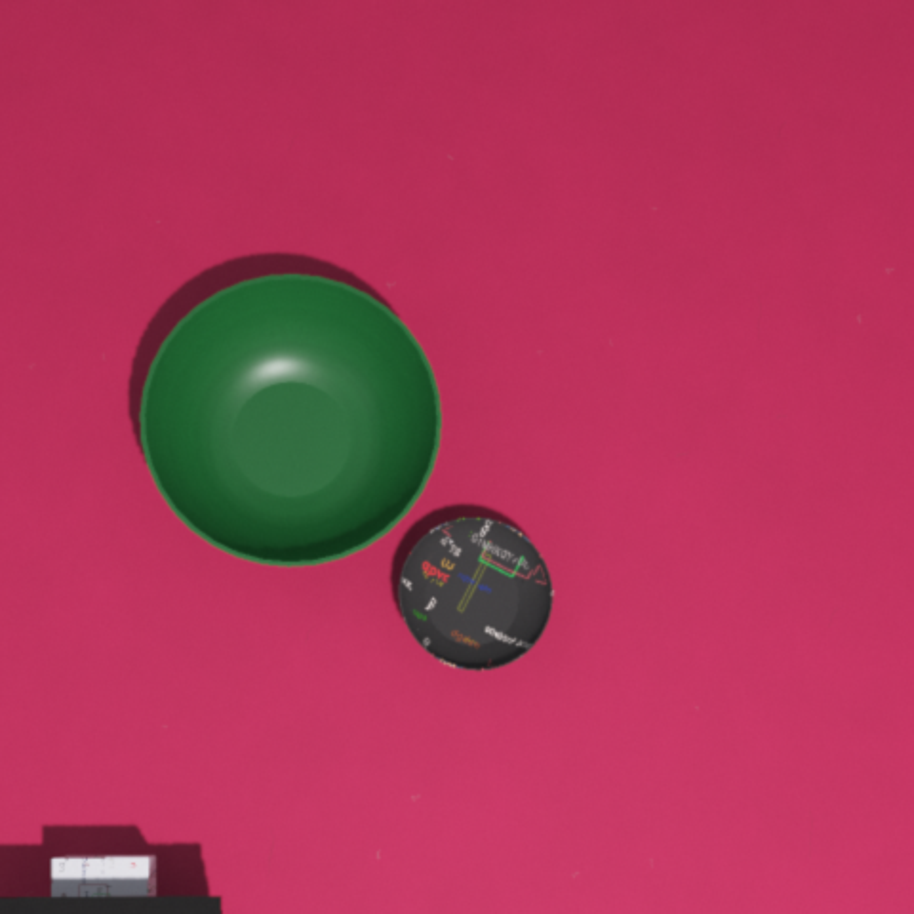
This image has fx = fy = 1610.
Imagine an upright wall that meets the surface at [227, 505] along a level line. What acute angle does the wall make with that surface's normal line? 42 deg
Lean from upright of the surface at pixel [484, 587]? 90 deg
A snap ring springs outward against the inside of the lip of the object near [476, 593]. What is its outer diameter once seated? 9.1 cm
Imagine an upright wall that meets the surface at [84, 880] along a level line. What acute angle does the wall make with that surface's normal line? 0 deg
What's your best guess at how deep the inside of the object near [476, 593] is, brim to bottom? 2.3 cm
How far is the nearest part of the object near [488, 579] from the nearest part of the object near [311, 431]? 2.4 cm
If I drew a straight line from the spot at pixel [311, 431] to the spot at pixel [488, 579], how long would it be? 14.5 cm
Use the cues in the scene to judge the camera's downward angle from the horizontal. 76 deg
